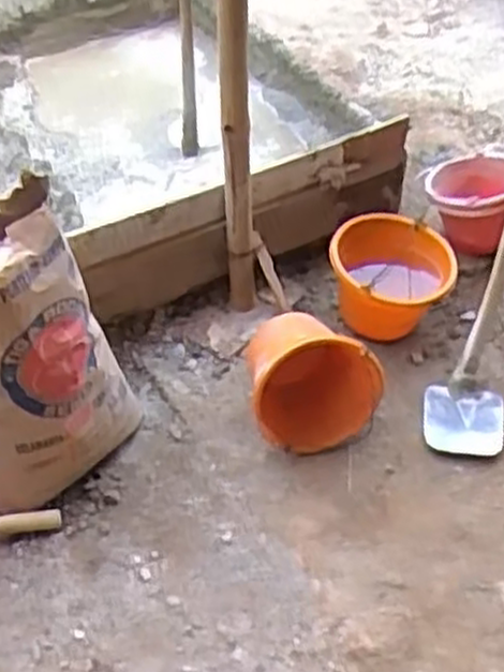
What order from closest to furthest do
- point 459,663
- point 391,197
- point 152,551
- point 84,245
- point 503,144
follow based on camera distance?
1. point 459,663
2. point 152,551
3. point 84,245
4. point 391,197
5. point 503,144

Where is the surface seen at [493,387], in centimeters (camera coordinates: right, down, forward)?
(52.6, 11.2, 186.8)

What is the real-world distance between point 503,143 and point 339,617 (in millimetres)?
1614

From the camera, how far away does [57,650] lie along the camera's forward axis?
1.504 m

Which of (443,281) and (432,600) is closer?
(432,600)

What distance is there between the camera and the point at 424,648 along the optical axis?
145.7 centimetres

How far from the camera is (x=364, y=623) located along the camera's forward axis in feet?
4.851

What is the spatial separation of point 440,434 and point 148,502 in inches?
24.07

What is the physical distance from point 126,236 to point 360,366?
594mm

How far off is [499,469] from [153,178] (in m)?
1.221

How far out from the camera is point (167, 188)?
2347mm

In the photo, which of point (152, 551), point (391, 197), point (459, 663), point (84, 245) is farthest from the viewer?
point (391, 197)

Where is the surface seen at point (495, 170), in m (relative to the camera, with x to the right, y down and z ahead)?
(0.595, -0.403, 2.089)

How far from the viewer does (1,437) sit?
1.592 metres

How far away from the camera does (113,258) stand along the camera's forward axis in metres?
1.889

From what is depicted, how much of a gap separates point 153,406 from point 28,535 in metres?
0.386

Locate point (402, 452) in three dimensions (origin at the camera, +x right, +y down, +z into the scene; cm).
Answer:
(30.8, 23.9, 175.4)

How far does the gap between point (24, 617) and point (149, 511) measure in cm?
30.4

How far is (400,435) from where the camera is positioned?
5.821 feet

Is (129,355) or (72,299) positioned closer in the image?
(72,299)

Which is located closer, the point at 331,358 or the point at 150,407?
the point at 331,358

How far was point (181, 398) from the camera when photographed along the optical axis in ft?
6.091

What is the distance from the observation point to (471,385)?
6.103 feet
